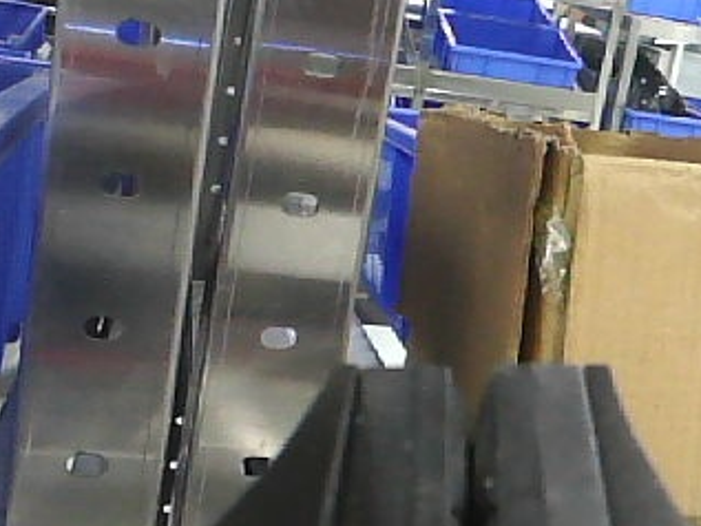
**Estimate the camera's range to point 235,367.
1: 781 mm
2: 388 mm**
2

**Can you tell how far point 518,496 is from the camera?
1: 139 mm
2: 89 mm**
2

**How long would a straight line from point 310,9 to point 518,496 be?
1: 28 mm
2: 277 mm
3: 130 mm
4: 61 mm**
2

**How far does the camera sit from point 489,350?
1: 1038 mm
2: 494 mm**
2

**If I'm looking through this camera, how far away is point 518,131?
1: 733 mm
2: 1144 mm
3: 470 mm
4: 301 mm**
3

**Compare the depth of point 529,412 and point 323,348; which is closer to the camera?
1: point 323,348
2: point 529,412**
2

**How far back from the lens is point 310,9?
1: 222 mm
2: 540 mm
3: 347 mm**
3

